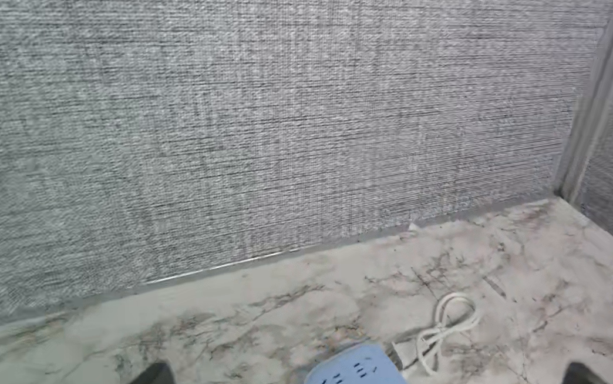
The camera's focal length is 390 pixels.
Which has the larger depth value, pixel x=577, y=51 or pixel x=125, y=296? My answer is pixel x=577, y=51.
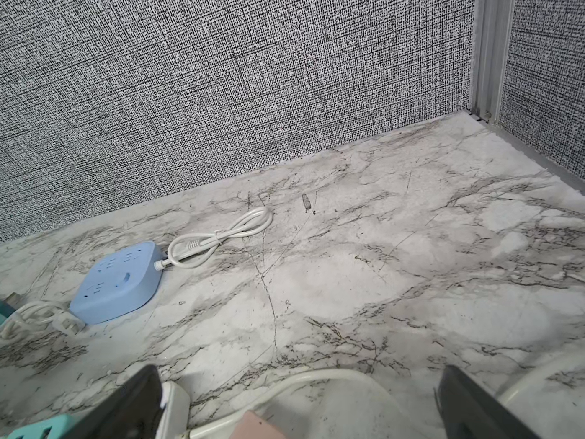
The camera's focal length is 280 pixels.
Which has the larger depth value, pixel x=131, y=90 or pixel x=548, y=80? My answer is pixel x=131, y=90.
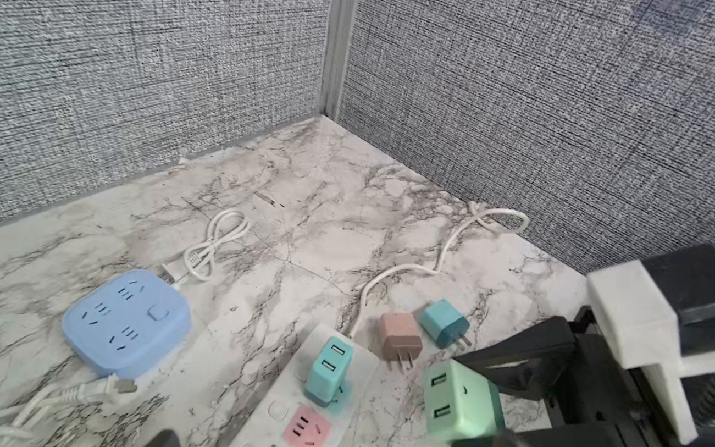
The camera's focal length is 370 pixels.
Which has the larger depth value, pixel x=133, y=238 or pixel x=307, y=381? My answer is pixel x=133, y=238.
